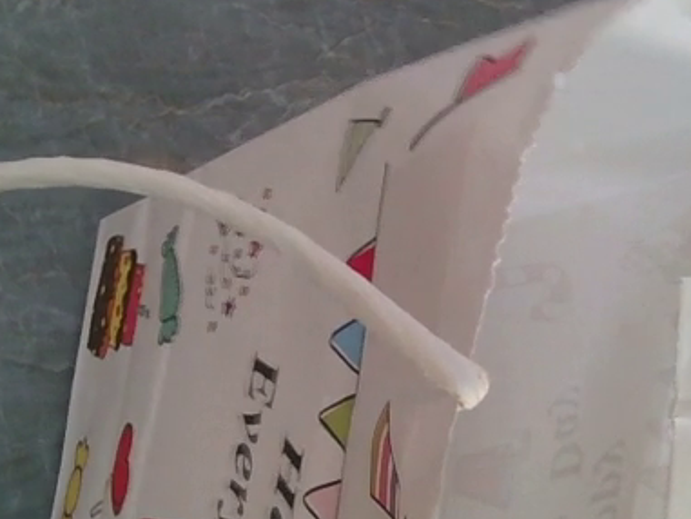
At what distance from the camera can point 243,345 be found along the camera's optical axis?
0.16 meters

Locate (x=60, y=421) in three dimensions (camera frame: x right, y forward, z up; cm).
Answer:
(-12.7, 32.2, -7.3)

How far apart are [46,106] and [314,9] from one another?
16.4 centimetres

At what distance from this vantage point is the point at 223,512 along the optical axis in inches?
5.91

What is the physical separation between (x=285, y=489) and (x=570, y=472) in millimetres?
123

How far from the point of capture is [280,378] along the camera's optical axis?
14.3 cm

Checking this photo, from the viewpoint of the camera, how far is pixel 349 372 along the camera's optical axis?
0.12 metres

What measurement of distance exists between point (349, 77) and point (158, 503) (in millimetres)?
309

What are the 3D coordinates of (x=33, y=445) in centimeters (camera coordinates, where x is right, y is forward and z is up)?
(-13.6, 31.6, -8.2)

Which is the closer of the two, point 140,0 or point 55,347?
point 55,347

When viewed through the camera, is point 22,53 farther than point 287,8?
No

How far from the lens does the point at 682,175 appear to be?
0.19 m

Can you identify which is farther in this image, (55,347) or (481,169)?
(55,347)

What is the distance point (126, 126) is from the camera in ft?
1.21

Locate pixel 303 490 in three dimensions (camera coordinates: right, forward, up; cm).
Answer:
(-0.7, 12.3, -4.1)

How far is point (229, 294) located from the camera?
0.18m

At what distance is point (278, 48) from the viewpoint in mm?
417

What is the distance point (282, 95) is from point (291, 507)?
12.45 inches

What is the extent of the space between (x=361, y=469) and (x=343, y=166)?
0.06m

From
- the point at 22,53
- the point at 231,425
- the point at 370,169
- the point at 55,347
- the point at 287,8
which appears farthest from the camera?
the point at 287,8

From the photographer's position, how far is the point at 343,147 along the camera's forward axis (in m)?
0.14

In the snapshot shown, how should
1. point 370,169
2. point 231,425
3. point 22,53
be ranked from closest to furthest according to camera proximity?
point 370,169, point 231,425, point 22,53

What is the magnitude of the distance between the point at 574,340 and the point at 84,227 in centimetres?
23.6
